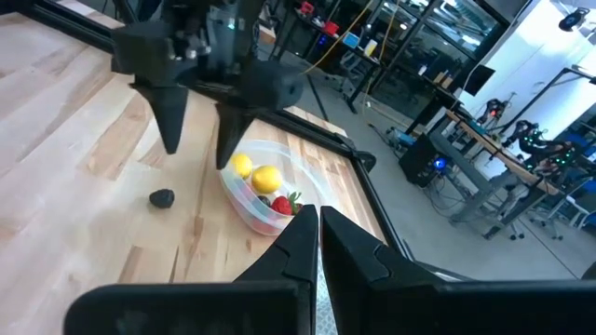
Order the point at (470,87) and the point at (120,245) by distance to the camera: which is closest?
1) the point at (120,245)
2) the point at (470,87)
1
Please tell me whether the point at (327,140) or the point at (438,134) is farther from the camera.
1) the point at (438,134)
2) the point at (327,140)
1
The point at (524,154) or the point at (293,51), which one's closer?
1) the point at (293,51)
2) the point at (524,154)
2
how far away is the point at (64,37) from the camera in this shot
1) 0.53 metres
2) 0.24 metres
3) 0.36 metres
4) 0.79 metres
1
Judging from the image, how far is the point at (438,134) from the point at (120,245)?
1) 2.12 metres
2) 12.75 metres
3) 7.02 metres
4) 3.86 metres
4
